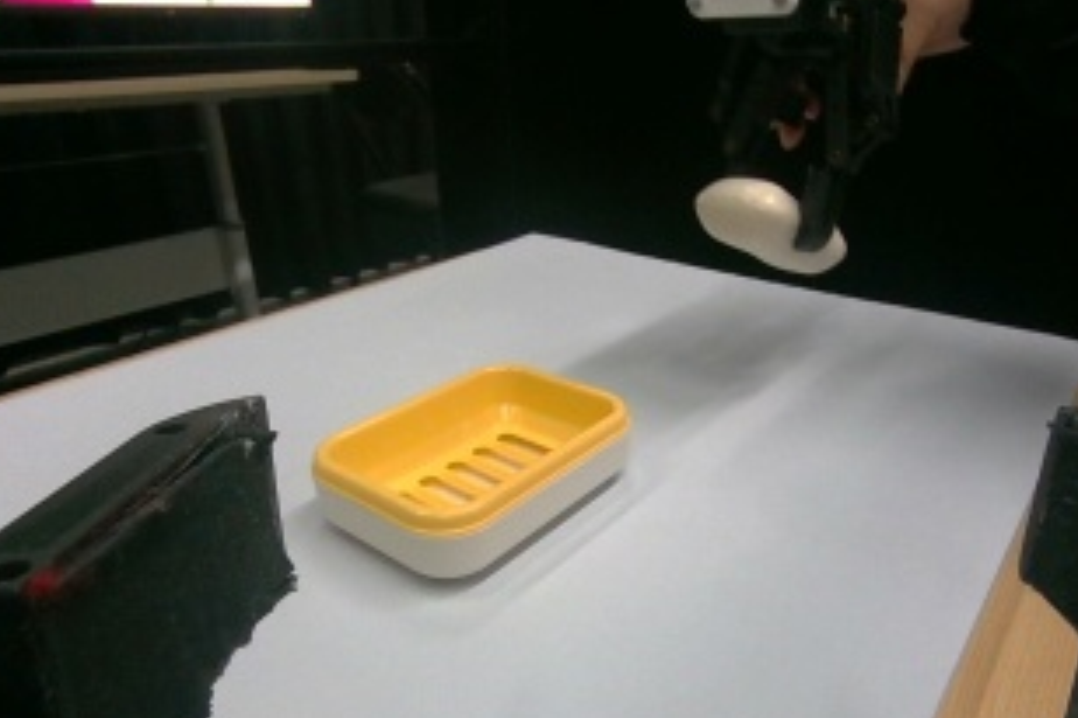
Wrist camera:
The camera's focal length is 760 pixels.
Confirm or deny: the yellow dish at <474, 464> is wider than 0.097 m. Yes.
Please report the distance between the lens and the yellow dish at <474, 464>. I'd estimate 36.4 cm.
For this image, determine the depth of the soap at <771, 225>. Its depth is about 37.2 cm.
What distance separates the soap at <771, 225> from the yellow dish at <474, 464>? roughly 18.5 cm
